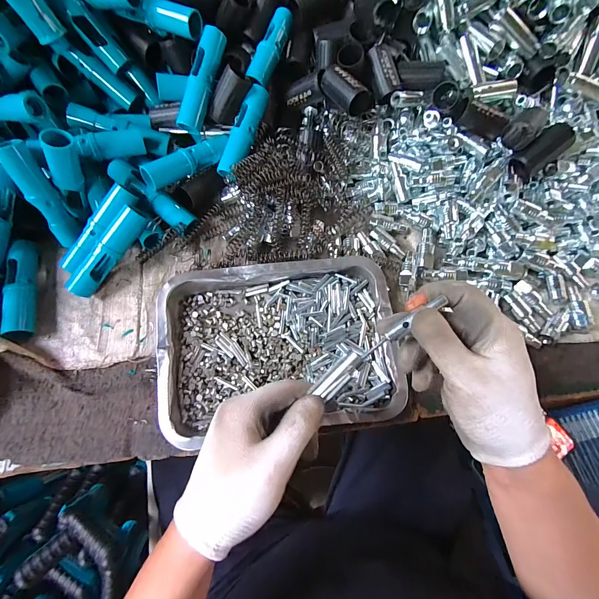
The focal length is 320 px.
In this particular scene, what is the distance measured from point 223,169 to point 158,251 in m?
0.134

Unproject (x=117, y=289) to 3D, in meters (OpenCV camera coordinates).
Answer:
(-0.228, -0.013, 0.400)

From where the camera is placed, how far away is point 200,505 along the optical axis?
20.3 cm

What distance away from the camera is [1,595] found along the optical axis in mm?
505

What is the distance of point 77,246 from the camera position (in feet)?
1.255

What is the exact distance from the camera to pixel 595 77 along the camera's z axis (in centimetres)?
45.5

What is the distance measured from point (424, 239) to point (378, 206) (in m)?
0.074

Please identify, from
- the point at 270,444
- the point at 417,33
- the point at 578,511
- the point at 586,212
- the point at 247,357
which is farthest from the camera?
the point at 417,33

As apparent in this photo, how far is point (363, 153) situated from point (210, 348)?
12.67 inches

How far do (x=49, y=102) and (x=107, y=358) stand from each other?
12.96 inches

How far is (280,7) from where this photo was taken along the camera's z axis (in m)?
0.438

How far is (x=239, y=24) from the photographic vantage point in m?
0.460

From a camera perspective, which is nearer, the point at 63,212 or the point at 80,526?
the point at 63,212

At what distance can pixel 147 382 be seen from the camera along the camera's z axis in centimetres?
35.6

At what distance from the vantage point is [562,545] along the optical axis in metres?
0.227

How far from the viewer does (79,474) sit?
0.570 meters

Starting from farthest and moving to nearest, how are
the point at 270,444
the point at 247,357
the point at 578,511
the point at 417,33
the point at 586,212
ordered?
1. the point at 417,33
2. the point at 586,212
3. the point at 247,357
4. the point at 578,511
5. the point at 270,444

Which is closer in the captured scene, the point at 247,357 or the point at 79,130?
the point at 247,357

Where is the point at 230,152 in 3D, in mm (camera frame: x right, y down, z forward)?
(-89, -190, 412)

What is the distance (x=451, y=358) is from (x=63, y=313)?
42.5 cm

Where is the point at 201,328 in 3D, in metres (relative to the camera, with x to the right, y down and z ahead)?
(-0.113, 0.034, 0.367)

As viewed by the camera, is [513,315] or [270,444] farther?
[513,315]

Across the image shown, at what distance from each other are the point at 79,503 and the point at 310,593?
14.93 inches
